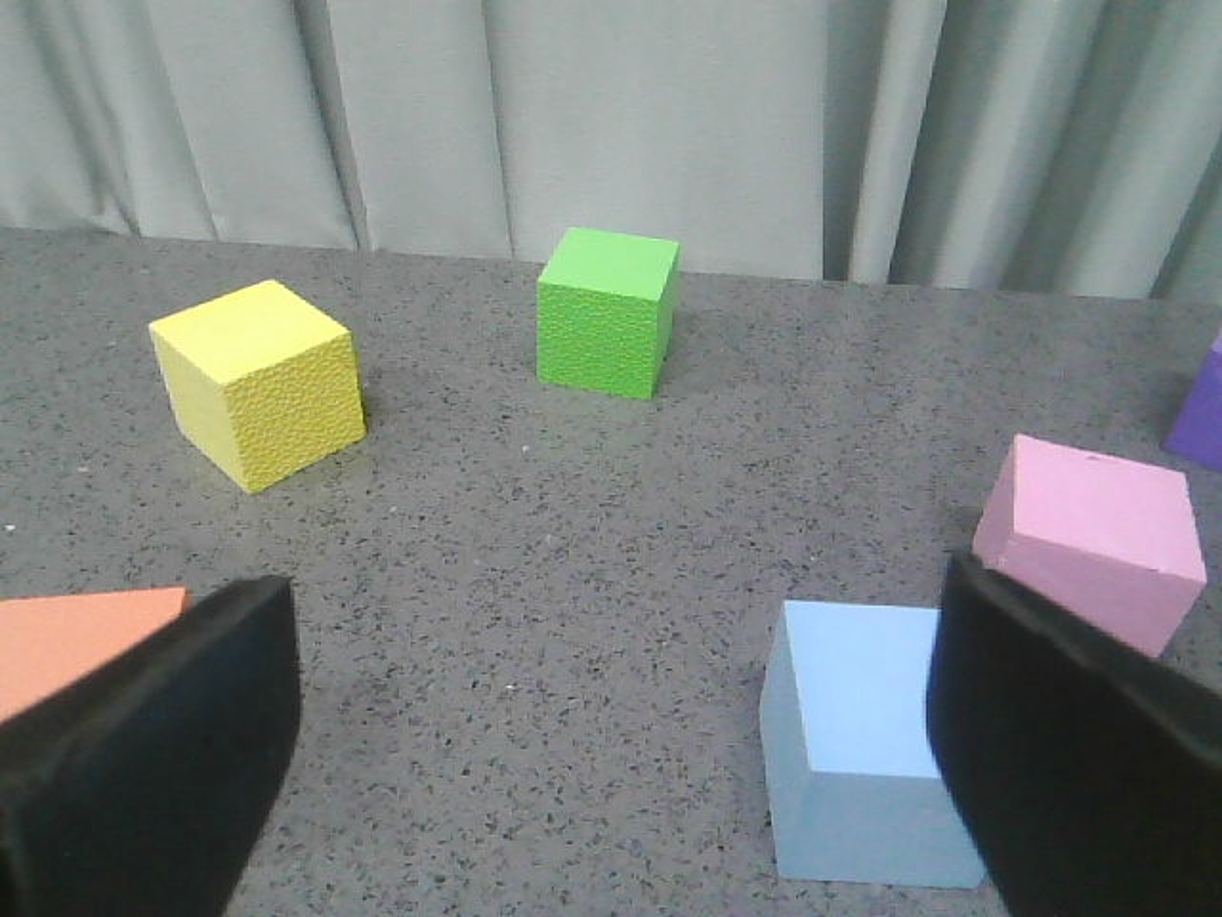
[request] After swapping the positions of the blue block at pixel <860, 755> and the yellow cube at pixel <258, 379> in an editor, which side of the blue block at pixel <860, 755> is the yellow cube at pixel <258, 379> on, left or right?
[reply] right
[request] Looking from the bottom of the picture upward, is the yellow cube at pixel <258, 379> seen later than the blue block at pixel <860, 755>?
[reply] yes
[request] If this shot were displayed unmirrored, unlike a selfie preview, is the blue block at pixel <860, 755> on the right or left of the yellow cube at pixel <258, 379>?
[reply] right
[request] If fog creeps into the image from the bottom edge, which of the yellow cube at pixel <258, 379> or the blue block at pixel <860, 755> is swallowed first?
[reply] the blue block
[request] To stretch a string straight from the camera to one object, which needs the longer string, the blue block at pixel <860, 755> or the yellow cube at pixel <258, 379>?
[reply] the yellow cube
